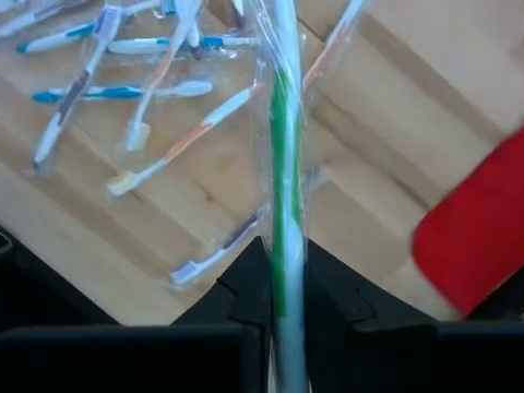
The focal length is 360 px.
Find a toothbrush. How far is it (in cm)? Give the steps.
Pixel: (129, 179)
Edge pixels: (110, 192), (260, 89)
Apparent size = sqrt((260 - 110)**2 + (192 - 89)**2) = 182 px
Real size ~ 18.3 cm
Depth = focal length * real size / apparent size = 360 * 18.3 / 182 = 36.2 cm
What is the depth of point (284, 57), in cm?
9.0
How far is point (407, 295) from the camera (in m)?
0.349
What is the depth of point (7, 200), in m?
0.381
